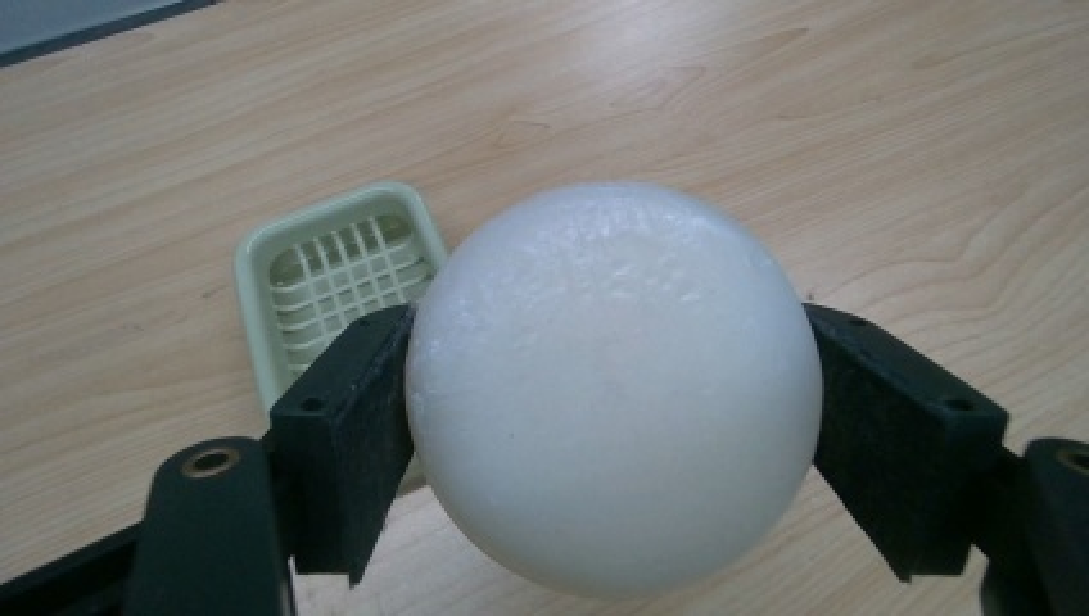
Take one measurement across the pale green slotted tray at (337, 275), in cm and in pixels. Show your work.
Actual span ≈ 9.0 cm
Edges: (246, 331), (423, 198)
Span in pixels = √((423 - 246)² + (331 - 198)²) = 221 px
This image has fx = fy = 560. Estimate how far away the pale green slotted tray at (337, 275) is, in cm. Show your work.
Distance = focal length × actual span / span in pixels = 560 × 9.0 / 221 = 22.8 cm
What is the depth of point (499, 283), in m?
0.080
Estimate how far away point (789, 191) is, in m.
0.280
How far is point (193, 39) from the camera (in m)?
0.339
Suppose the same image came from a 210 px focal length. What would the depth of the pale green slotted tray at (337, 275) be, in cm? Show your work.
Distance = focal length × actual span / span in pixels = 210 × 9.0 / 221 = 8.6 cm
